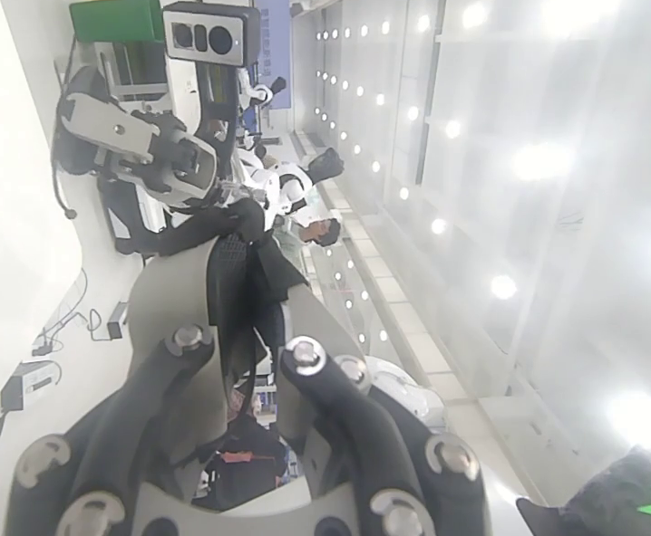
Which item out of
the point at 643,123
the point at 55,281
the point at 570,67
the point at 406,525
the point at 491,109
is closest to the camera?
the point at 406,525

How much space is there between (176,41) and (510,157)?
18.653 feet

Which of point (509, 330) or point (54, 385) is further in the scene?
point (509, 330)

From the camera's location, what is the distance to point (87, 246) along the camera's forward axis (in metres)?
2.103

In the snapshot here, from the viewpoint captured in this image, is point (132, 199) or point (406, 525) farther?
point (132, 199)

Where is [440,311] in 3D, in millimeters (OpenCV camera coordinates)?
(1726, 660, 6892)

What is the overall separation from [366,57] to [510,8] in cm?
279.8

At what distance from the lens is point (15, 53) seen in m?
0.556

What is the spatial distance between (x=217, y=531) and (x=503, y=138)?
595.3 centimetres

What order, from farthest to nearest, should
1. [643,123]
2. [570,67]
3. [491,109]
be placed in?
[491,109] → [570,67] → [643,123]

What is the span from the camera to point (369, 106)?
25.164 feet

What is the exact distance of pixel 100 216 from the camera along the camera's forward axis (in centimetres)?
228.3

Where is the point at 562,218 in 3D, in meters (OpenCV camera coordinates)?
(2.466, -0.554, 4.854)

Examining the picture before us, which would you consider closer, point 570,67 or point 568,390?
point 570,67

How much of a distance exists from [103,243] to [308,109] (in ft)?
19.613

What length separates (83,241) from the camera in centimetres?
206.6

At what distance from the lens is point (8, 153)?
0.533m

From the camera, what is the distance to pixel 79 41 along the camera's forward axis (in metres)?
2.066

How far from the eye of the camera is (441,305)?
6875mm

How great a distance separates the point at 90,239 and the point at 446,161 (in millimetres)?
5410

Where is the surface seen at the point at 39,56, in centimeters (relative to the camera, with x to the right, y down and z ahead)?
(-139.0, -103.0, 170.8)

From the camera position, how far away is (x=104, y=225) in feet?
7.693

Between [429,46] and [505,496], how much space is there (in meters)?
7.185
